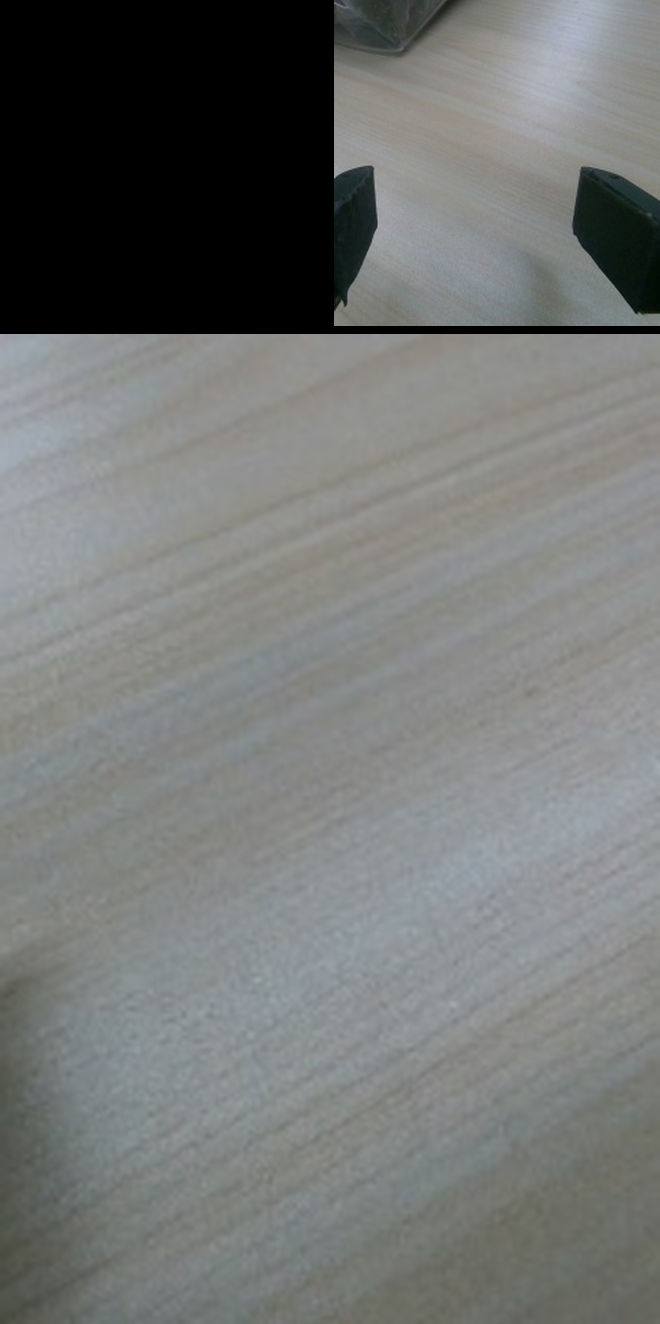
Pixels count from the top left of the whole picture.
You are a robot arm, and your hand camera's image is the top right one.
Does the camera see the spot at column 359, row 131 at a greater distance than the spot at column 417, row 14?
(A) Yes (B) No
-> (B) No
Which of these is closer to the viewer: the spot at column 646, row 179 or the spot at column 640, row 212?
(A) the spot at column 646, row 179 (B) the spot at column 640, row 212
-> (B) the spot at column 640, row 212
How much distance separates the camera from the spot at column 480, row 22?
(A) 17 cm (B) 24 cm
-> (B) 24 cm
